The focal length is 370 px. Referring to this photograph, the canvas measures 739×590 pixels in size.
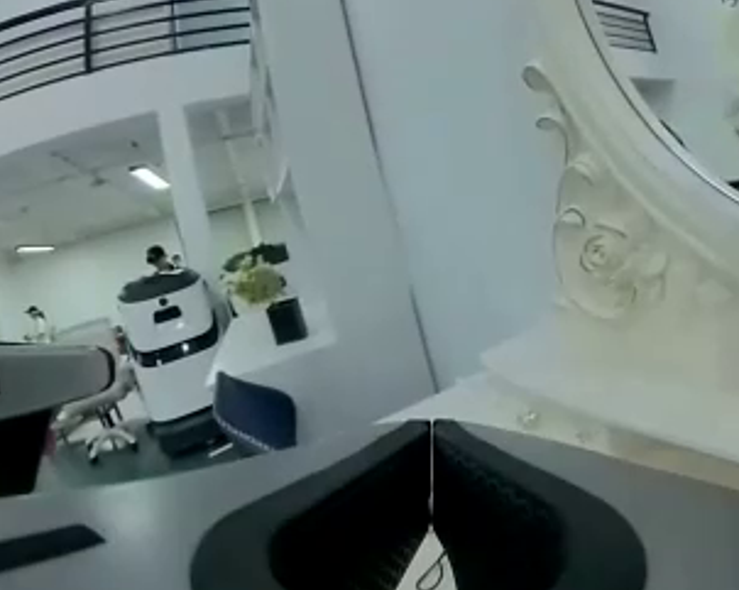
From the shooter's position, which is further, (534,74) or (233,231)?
(233,231)

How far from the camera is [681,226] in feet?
0.785

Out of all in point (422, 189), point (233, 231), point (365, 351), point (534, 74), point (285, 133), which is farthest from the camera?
point (233, 231)

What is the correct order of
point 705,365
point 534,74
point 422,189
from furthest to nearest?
point 422,189 > point 534,74 > point 705,365

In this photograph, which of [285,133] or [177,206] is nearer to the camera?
[285,133]

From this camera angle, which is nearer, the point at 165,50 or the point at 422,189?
the point at 422,189

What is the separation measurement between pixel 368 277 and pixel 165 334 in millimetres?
1584

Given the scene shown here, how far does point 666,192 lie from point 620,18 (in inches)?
7.51

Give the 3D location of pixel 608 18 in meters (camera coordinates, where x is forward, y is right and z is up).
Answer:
(0.258, 0.232, 0.278)

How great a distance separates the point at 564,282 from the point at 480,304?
31.7cm

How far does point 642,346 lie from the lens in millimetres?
319

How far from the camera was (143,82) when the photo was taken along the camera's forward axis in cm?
251.0

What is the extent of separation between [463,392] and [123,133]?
11.609 feet

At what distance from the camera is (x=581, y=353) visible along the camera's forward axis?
0.353 m

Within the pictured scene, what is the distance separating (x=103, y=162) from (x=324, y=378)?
3590 mm

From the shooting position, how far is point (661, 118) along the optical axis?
250 millimetres

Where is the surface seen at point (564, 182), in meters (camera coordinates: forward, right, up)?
(0.363, 0.217, 0.125)

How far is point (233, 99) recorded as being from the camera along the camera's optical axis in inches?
108.62

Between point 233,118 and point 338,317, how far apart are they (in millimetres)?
3028

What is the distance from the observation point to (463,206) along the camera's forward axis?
674 mm

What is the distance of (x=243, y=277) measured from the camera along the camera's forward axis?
119.3cm

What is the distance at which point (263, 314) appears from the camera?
1.209m

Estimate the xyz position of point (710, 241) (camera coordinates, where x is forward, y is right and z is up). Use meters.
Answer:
(0.218, 0.272, 0.036)
